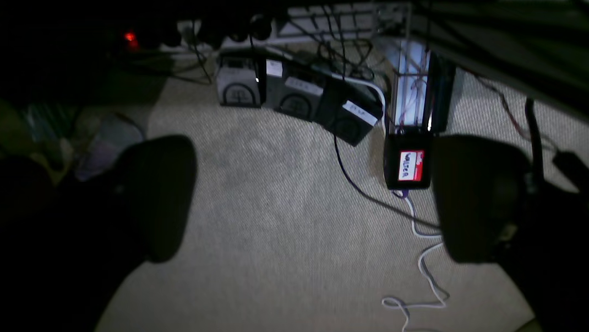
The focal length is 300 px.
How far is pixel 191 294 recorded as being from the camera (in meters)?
1.101

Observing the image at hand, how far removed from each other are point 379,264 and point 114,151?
2.623ft

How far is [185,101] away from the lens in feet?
2.379

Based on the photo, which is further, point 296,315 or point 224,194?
point 296,315

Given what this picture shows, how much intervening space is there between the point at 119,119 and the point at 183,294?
68.1cm

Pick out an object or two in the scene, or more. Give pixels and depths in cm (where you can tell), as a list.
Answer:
- white cable [426, 279]
- red-and-white name label [409, 165]: 62.4 cm

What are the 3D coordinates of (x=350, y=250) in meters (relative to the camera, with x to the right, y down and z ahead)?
(0.175, 0.262, 0.917)

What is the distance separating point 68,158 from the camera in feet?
2.510

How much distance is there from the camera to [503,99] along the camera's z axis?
65.7 centimetres

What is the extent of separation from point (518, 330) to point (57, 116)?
1.569 metres

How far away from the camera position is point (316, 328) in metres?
1.137

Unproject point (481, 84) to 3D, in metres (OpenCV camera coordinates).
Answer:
(0.428, -0.188, 0.652)

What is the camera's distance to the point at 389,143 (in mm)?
625

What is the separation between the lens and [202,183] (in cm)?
84.2

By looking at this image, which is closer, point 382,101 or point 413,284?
point 382,101

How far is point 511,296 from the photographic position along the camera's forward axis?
935mm

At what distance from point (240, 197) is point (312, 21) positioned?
1.665 ft

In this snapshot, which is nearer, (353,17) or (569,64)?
(569,64)
